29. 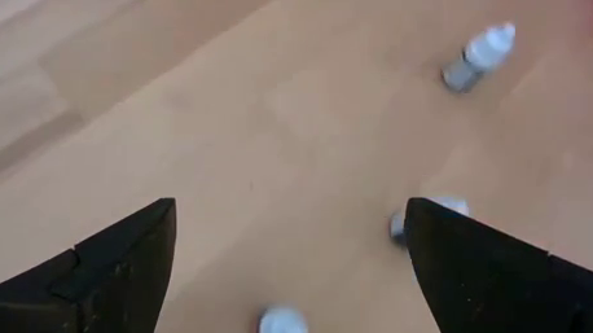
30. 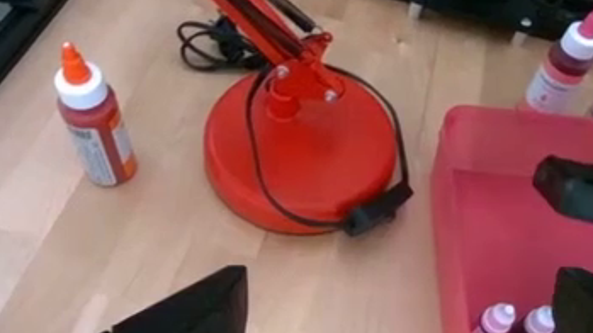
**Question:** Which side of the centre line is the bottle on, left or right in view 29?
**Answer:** Right.

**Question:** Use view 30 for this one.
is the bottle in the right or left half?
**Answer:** Left.

